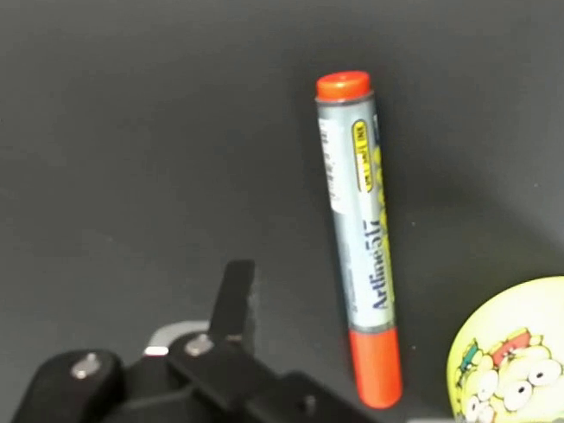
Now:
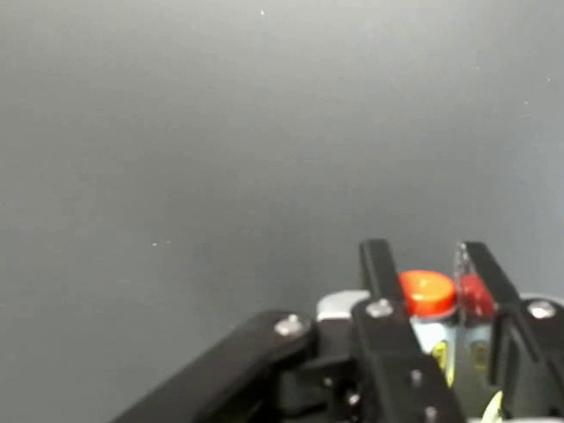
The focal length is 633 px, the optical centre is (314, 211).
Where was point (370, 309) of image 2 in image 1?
on the gripper
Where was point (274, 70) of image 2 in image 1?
out of view
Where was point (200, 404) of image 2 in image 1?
on the gripper
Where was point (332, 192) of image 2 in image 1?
[241, 45]
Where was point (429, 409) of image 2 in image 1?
on the gripper
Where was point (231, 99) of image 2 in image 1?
out of view
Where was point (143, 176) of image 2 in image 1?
out of view
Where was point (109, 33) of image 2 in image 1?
out of view
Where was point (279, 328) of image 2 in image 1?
on the gripper
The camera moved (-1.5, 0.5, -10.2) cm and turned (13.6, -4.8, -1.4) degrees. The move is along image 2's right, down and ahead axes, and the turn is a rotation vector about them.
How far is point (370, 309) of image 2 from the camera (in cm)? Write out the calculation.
Match in image 1: it moves with the camera, so can't triangulate
Depth by eye ≈ 12.7 cm
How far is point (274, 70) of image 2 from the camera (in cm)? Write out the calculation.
Match in image 1: out of view, so can't triangulate
Depth by eye ≈ 31.8 cm
